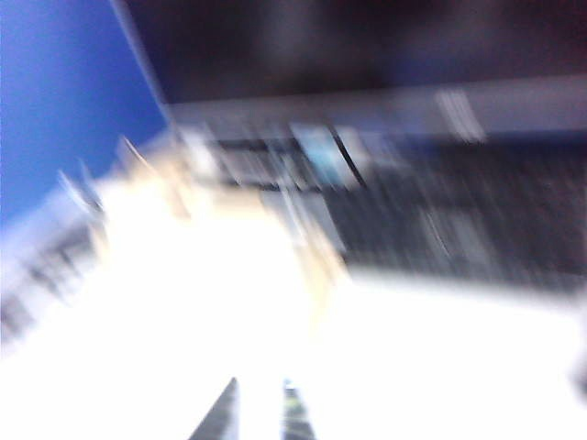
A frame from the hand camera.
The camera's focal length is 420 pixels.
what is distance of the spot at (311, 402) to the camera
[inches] ~12.9 in
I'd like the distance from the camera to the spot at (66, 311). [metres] ~0.479 m
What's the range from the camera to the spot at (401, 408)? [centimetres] ~31.0 cm
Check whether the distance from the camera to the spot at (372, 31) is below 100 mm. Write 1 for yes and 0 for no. 0
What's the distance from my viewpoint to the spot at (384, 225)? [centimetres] ~42.3 cm
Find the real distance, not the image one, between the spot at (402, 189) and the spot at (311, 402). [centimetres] ~23.2 cm
